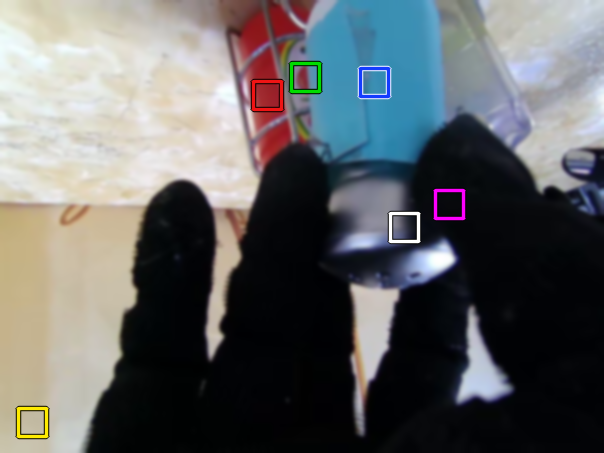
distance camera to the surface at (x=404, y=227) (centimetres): 8.1
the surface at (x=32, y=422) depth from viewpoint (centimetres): 23.3
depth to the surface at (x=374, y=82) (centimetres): 9.4
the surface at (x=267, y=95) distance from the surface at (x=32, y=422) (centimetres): 25.9
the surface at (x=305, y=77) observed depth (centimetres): 15.8
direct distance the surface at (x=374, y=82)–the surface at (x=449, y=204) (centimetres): 4.4
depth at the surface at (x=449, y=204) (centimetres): 7.0
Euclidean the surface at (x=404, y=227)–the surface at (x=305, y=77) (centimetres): 10.6
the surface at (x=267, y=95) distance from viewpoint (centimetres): 16.3
